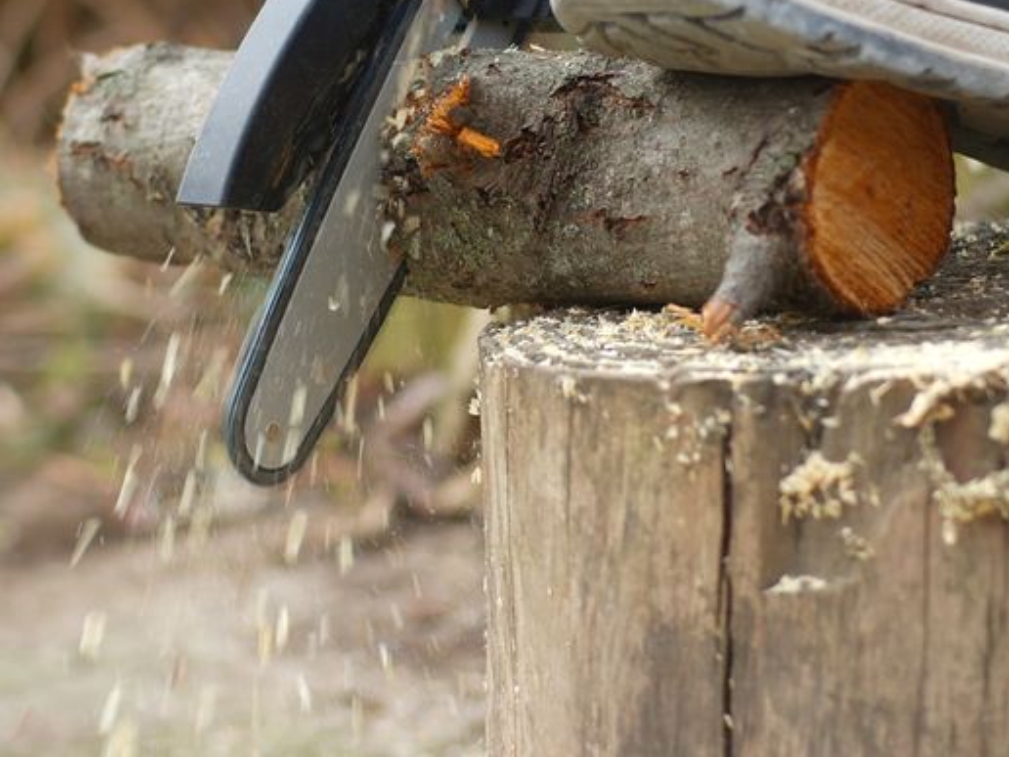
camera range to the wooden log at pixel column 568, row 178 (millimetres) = 975
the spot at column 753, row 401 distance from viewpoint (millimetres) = 836
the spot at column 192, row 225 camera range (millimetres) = 1160
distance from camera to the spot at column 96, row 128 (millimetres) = 1214
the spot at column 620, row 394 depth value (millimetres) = 852
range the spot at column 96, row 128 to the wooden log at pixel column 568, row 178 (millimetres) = 316
